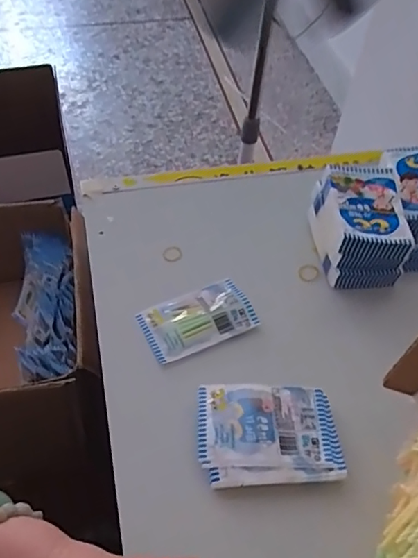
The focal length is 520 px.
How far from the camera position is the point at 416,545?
323mm

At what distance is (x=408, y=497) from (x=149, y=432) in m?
0.199

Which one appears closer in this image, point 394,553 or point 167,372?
point 394,553

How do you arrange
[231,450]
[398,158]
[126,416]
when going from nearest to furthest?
[231,450] → [126,416] → [398,158]

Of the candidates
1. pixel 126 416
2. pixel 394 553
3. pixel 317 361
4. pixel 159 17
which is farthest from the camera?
pixel 159 17

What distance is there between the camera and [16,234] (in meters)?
0.739

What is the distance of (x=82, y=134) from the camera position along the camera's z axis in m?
1.833

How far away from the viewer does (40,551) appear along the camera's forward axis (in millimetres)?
266

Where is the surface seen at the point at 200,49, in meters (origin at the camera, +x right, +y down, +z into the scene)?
(-0.039, -0.939, 2.212)

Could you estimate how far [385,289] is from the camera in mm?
544

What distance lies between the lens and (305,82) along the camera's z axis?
2.005m

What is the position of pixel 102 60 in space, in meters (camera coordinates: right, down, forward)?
(-0.435, -0.882, 2.147)

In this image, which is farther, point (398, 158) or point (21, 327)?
point (21, 327)

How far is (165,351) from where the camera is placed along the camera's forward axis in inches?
18.49

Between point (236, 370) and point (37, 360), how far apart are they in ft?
0.895

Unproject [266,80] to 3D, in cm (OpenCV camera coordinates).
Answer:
(20.6, -71.7, 196.7)

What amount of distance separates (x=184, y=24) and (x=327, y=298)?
2.119 metres

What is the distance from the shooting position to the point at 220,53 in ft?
6.654

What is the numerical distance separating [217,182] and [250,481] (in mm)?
368

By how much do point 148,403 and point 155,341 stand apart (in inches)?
2.49

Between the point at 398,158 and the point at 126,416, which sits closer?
the point at 126,416

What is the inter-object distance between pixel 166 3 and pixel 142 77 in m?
0.663

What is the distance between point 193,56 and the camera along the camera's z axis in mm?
2180
